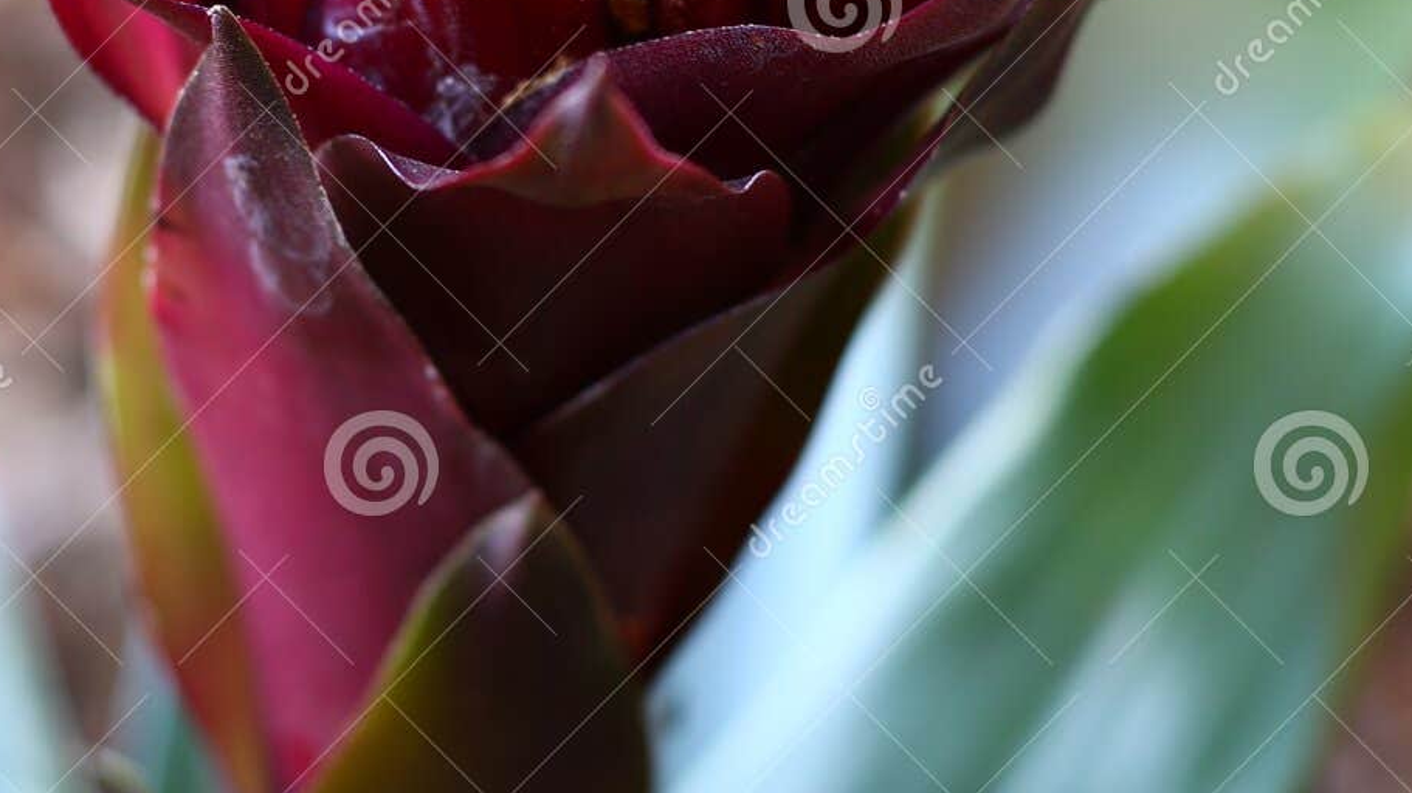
What is the distance between the camera and the central flower cone? No need to be exact.
20 cm
camera to the dark red outer leaf @ x=303, y=405 distance pls
No need to be exact.
22 cm
